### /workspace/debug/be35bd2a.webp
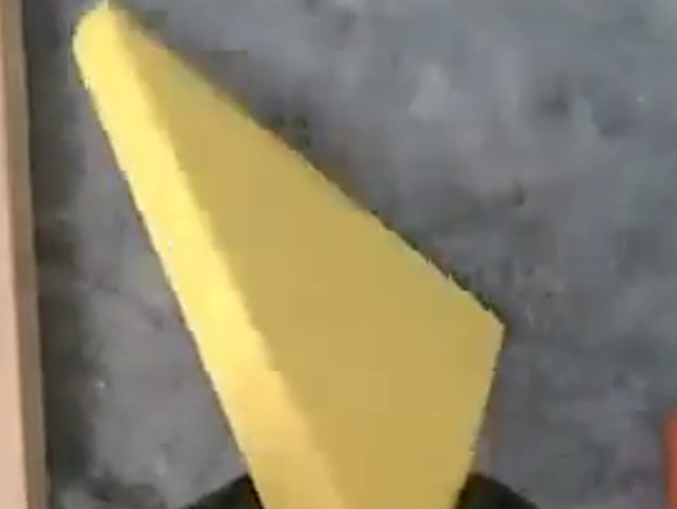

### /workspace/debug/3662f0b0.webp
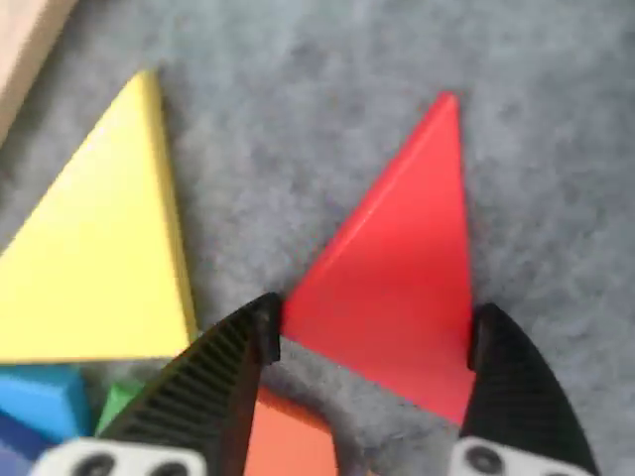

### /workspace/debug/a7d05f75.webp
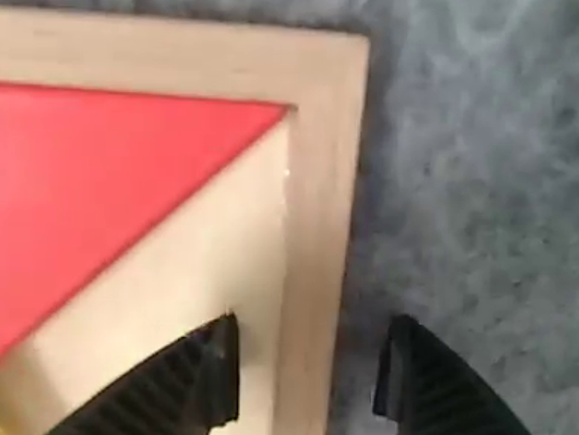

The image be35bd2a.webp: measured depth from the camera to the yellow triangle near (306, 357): 0.124 metres
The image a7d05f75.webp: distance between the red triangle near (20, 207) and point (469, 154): 0.074 metres
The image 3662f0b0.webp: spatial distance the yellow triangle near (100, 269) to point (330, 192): 0.060 metres
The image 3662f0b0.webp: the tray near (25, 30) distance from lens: 0.084 metres
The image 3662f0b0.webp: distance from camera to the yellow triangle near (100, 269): 0.112 metres
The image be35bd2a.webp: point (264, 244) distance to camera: 0.130 metres
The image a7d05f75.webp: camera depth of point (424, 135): 0.113 metres
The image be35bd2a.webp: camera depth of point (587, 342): 0.154 metres
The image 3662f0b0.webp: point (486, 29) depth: 0.091 metres
